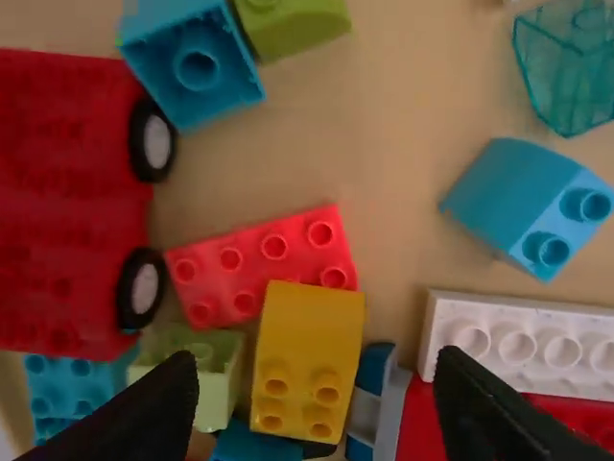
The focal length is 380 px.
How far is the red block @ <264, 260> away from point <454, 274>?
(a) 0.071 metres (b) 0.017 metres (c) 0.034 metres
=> a
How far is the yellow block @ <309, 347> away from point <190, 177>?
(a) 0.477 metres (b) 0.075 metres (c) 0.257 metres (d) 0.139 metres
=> b
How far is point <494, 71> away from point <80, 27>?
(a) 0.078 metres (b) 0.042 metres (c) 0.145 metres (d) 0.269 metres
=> c
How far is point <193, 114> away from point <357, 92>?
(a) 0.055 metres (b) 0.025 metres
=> a
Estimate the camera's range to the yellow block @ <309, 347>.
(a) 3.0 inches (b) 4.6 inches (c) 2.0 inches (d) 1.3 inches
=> b
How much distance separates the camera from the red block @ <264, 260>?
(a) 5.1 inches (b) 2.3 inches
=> a
